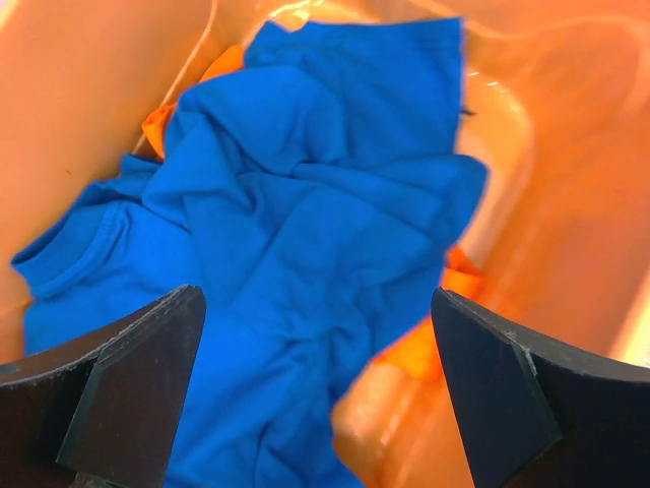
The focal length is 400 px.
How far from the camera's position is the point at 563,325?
17.7 cm

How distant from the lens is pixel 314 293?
229 millimetres

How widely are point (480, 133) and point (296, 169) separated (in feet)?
0.452

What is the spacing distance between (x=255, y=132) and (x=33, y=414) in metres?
0.211

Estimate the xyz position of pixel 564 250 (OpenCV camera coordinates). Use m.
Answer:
(0.123, 0.002, 0.205)

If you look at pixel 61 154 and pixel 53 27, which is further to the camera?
pixel 61 154

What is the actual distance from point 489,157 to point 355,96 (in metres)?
0.103

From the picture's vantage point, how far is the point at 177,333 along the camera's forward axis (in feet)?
0.397

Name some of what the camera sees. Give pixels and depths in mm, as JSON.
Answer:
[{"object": "blue t-shirt", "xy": [305, 203], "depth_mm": 235}]

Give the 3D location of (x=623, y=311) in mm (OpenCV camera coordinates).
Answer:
(113, 25, 151)

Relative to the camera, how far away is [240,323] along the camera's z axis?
22.1 centimetres

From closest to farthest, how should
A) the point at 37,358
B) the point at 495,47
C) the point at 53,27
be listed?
1. the point at 37,358
2. the point at 53,27
3. the point at 495,47

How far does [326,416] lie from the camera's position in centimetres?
24.4

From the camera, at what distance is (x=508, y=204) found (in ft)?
0.909

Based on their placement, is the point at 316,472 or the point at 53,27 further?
the point at 316,472

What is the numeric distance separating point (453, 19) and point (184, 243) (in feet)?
0.733

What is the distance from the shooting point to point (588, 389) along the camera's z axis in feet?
0.204

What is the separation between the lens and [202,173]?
0.234 metres
